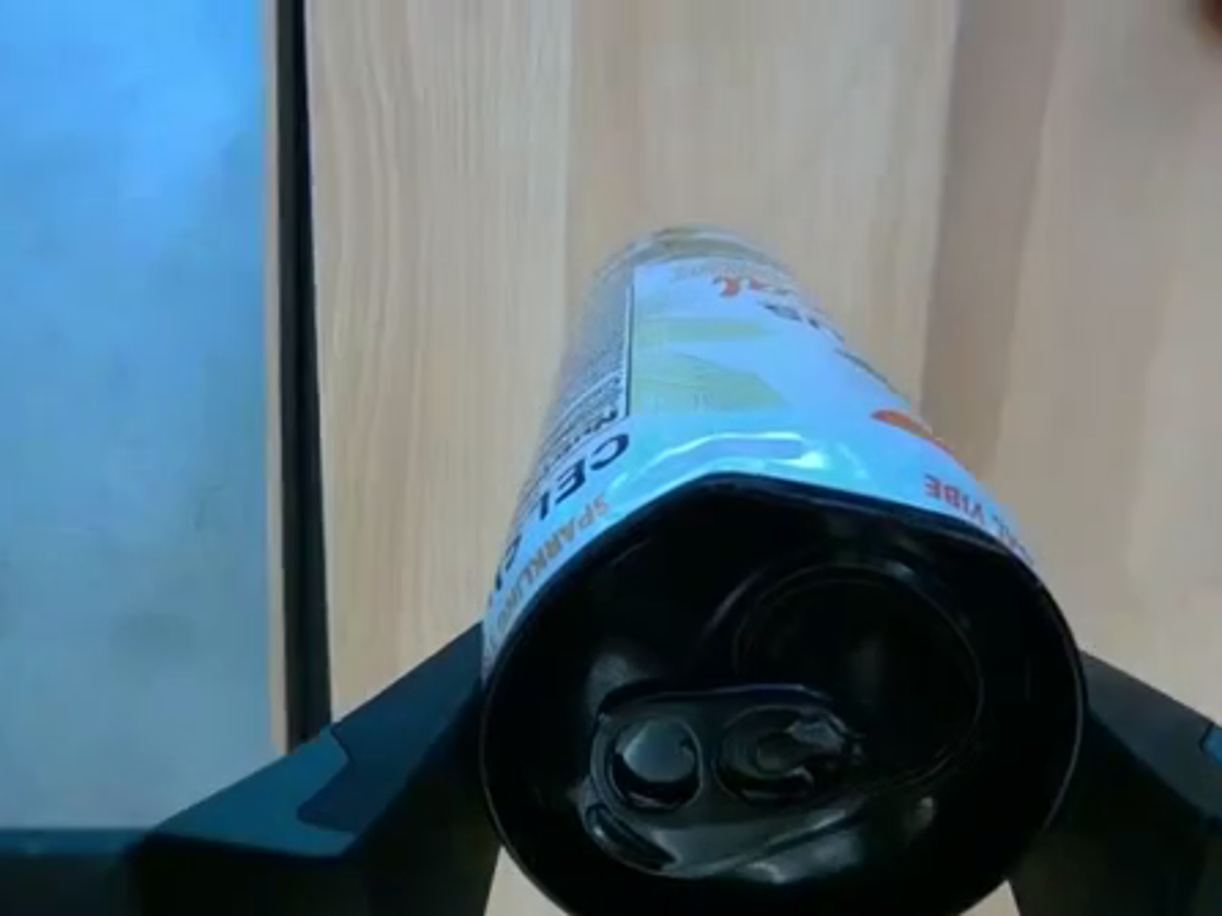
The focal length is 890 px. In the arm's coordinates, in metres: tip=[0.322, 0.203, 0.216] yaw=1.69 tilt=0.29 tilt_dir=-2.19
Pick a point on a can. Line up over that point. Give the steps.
Can: at (780, 709)
Where the gripper would land: (715, 655)
Gap right in the picture ~ 0.010 m
Gap up in the picture ~ 0.007 m (measured parallel to the ground, though from here the point appears below the landing spot)
Picture right, in the arm's axes = (cos(yaw), sin(yaw)) = (cos(1.69), sin(1.69)) = (-0.119, 0.993)
Picture up, in the arm's axes = (-sin(yaw), cos(yaw)) = (-0.993, -0.119)
Move = gap right * picture right + gap up * picture up = 0.010 * (-0.119, 0.993) + 0.007 * (-0.993, -0.119) = (-0.008, 0.009) m
Goal = tip + move = (0.322, 0.203) + (-0.008, 0.009) = (0.314, 0.212) m
Length of the move = sqrt((-0.008)**2 + 0.009**2) = 0.012 m
Lined up before the move (within 0.02 m)? 0.012 < 0.02, so yes
